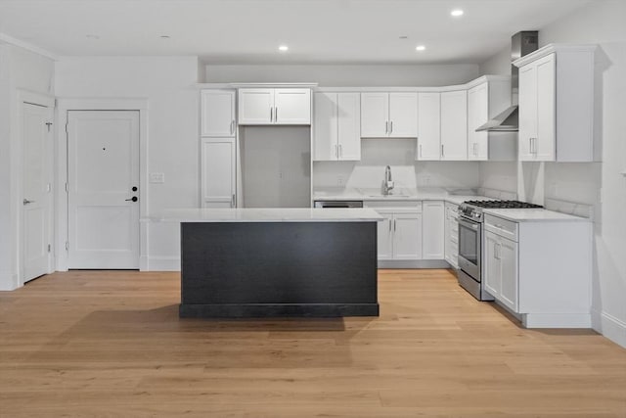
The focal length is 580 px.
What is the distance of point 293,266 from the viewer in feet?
16.3

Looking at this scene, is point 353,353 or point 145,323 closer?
point 353,353

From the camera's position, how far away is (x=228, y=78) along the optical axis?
24.9ft

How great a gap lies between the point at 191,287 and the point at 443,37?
365 cm

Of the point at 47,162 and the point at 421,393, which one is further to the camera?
the point at 47,162

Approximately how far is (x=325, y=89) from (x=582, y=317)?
4.08 m

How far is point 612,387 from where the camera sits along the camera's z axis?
3.38 m

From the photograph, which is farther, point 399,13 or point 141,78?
point 141,78

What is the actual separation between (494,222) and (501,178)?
1782 millimetres

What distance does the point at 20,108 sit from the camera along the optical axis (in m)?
6.32

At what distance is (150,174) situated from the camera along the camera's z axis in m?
7.26

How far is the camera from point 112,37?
6.08 metres

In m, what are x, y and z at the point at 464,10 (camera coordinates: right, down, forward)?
(1.31, -1.73, 5.03)

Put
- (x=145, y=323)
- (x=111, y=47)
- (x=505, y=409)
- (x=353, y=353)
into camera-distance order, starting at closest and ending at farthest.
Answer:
1. (x=505, y=409)
2. (x=353, y=353)
3. (x=145, y=323)
4. (x=111, y=47)

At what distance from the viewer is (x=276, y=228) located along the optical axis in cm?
495

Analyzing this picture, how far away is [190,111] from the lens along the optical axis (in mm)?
7203

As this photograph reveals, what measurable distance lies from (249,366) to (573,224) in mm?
2774

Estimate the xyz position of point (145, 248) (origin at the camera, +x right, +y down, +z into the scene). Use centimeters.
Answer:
(-211, 49, 727)

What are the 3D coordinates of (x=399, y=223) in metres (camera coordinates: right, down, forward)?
(1.07, 0.18, 7.18)

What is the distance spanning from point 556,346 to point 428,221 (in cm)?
312

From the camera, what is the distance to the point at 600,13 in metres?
4.54

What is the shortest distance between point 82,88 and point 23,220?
1.81 metres

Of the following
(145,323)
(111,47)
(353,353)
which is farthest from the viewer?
(111,47)
